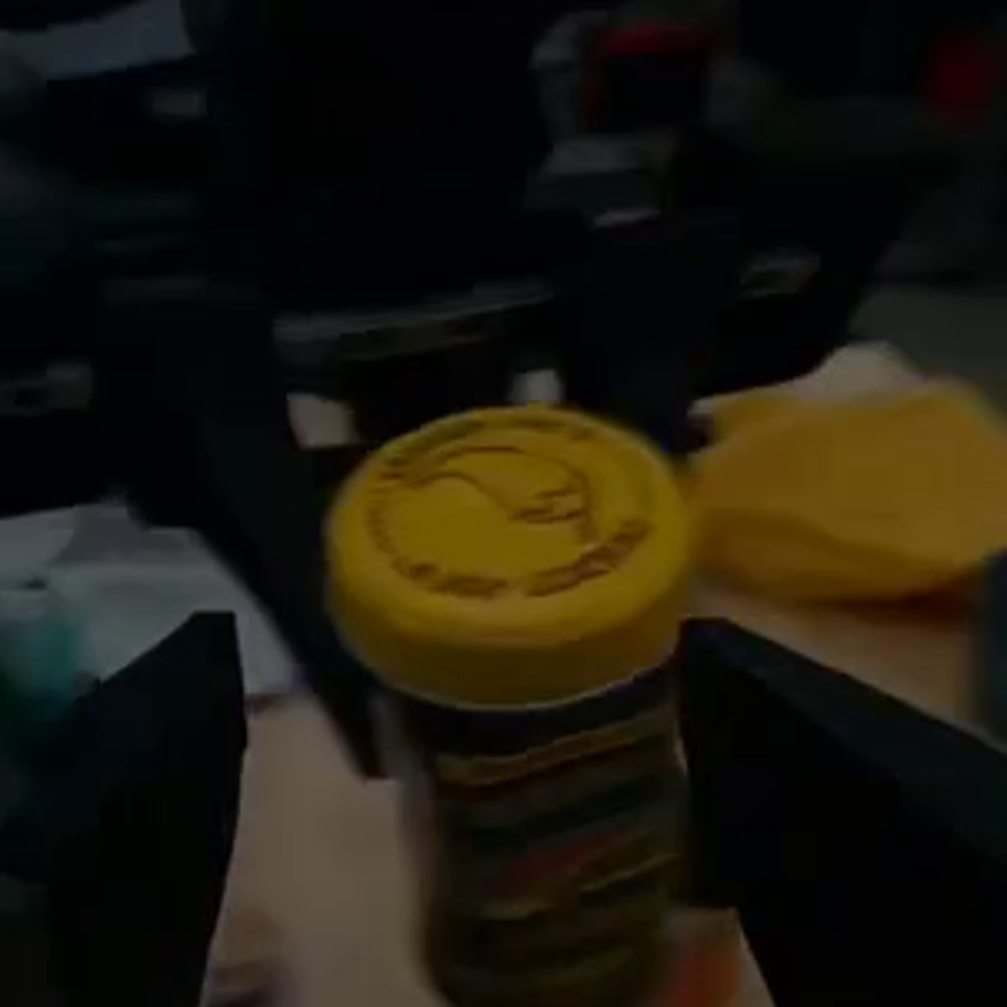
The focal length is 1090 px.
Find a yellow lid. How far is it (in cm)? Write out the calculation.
Location: (511, 555)
Edge pixels: (331, 556), (688, 556)
Size in the image = 688 − 331 = 357 px
Actual size ≈ 4.3 cm
Distance from the camera = focal length × actual size ÷ size in the image = 1090 × 4.3 ÷ 357 = 13.1 cm
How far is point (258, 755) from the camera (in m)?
0.54
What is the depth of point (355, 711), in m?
0.15
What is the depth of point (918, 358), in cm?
276.9
